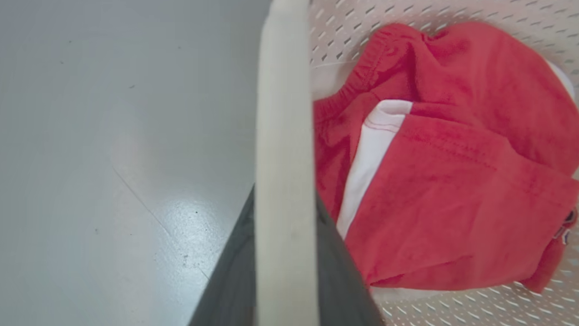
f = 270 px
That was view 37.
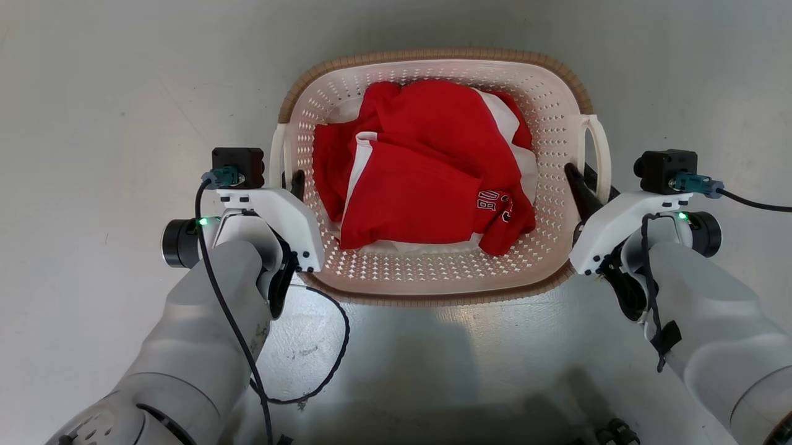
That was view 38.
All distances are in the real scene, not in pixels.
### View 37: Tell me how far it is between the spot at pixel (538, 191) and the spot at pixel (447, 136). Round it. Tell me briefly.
Roughly 7 cm in a straight line.

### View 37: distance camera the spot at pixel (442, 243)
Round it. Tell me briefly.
That's 15 cm.

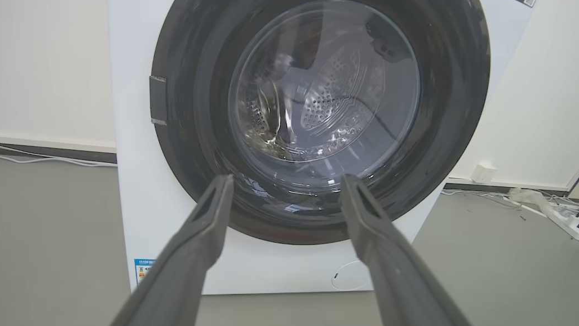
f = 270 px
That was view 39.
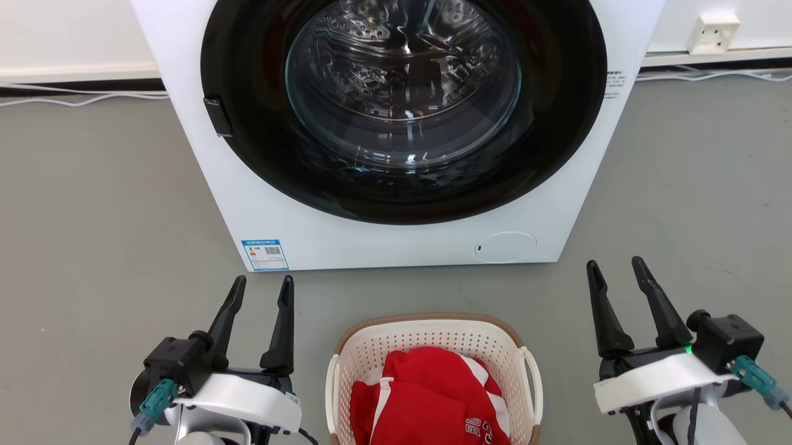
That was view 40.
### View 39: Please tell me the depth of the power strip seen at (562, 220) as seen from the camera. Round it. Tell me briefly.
I'd say 103 cm.

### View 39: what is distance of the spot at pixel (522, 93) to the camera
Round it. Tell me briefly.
The depth is 92 cm.

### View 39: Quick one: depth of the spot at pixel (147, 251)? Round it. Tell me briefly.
Looks like 48 cm.

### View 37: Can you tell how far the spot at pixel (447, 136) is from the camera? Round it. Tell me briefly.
It's 14 cm away.

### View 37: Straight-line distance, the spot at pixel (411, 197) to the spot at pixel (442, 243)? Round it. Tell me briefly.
Roughly 3 cm.

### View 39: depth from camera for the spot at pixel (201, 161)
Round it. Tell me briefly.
I'd say 39 cm.

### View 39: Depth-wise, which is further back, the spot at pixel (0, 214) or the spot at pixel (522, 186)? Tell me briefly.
The spot at pixel (522, 186) is the farther one.

